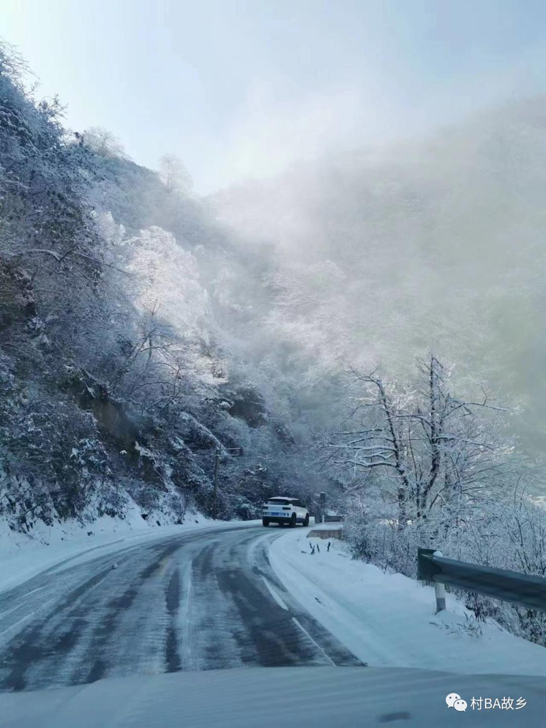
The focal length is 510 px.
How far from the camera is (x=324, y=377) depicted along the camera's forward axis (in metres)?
58.5

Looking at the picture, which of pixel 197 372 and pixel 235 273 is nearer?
pixel 197 372

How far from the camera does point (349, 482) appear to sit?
1797 centimetres

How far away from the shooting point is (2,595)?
7965 millimetres

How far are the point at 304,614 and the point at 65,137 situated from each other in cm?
1773

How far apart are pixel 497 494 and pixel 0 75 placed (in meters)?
20.1

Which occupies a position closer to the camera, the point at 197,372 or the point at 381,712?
the point at 381,712

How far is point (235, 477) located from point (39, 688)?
1352 inches

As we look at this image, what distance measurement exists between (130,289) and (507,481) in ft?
93.6

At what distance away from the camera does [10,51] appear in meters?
16.6

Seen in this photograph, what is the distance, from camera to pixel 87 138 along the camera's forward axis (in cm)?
6988

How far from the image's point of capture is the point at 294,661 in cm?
466

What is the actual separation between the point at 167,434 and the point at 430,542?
2306 cm

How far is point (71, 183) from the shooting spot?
18.3 metres

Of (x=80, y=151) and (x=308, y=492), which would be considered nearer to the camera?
(x=80, y=151)

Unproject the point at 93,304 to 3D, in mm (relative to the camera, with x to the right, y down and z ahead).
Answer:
(-7143, -2371, 20391)

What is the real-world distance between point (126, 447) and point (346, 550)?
1489 cm

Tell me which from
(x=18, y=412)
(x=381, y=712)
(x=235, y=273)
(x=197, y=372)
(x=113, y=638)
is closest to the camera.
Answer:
(x=381, y=712)

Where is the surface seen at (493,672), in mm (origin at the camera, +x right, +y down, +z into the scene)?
(1789, 2501, 4168)

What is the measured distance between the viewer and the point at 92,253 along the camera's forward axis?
18.9m

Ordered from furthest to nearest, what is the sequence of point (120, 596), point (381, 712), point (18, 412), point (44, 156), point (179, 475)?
1. point (179, 475)
2. point (44, 156)
3. point (18, 412)
4. point (120, 596)
5. point (381, 712)

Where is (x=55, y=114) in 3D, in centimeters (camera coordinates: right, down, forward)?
(-756, -868, 1788)

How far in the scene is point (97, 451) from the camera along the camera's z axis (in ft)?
65.4
